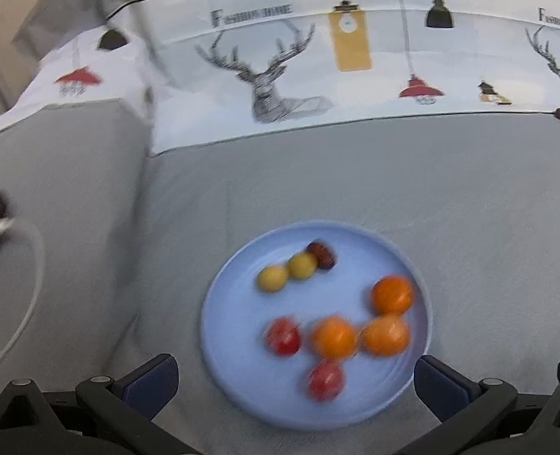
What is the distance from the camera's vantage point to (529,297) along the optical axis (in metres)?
0.299

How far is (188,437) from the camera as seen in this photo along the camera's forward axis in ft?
0.810

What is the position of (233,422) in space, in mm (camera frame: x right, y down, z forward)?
(-39, 157, 263)

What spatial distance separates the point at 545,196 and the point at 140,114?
1.776ft

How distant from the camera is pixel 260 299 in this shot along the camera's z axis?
0.335 metres

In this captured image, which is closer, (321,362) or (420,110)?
(321,362)

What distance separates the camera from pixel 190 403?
27.8 cm

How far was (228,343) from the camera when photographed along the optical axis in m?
0.305

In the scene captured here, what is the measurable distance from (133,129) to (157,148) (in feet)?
0.337

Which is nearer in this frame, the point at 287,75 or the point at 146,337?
the point at 146,337

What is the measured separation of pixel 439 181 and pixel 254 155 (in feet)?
0.795

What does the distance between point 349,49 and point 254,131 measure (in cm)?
22.1

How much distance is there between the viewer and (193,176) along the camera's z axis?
0.471 metres

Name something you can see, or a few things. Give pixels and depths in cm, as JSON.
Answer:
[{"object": "light blue plate", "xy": [231, 383], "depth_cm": 26.9}, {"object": "dark red date", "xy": [321, 252], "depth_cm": 34.4}]

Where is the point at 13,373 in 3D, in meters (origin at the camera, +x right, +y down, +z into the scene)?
(-0.181, 0.090, 0.180)

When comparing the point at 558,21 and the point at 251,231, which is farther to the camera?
the point at 558,21

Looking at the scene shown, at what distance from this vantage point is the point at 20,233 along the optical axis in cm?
24.1

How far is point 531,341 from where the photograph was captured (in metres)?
0.270
